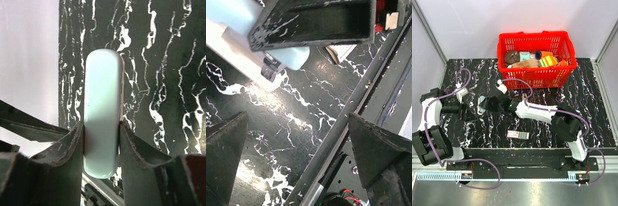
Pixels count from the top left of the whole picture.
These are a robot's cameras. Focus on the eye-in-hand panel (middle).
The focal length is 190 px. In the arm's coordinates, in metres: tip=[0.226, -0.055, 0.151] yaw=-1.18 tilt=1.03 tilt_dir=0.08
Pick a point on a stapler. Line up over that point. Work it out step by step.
Stapler: pixel (218, 16)
Where the gripper would land: (254, 113)
Error right in the image ≈ -0.063 m
Error up in the image ≈ 0.068 m
Image right, in the arm's axes = (cos(yaw), sin(yaw)) = (cos(-1.18), sin(-1.18)) = (0.381, -0.925)
Image up, in the arm's axes = (-sin(yaw), cos(yaw)) = (0.925, 0.381)
Move = error right × image right + error up × image up = -0.063 × (0.381, -0.925) + 0.068 × (0.925, 0.381) = (0.039, 0.084) m
Target = tip + move = (0.226, -0.055) + (0.039, 0.084) = (0.265, 0.029) m
Length of the move = √(0.039² + 0.084²) = 0.093 m
Lined up before moving (within 0.02 m)? 0.093 ≥ 0.02, so no
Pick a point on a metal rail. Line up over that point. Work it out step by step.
Metal rail: pixel (370, 92)
Where the gripper would land: (254, 113)
Error right in the image ≈ 0.250 m
Error up in the image ≈ 0.046 m
Image right, in the arm's axes = (cos(yaw), sin(yaw)) = (cos(-1.18), sin(-1.18)) = (0.381, -0.925)
Image up, in the arm's axes = (-sin(yaw), cos(yaw)) = (0.925, 0.381)
Move = error right × image right + error up × image up = 0.250 × (0.381, -0.925) + 0.046 × (0.925, 0.381) = (0.138, -0.214) m
Target = tip + move = (0.226, -0.055) + (0.138, -0.214) = (0.364, -0.269) m
Length of the move = √(0.138² + (-0.214)²) = 0.255 m
Lined up before moving (within 0.02 m)? 0.255 ≥ 0.02, so no
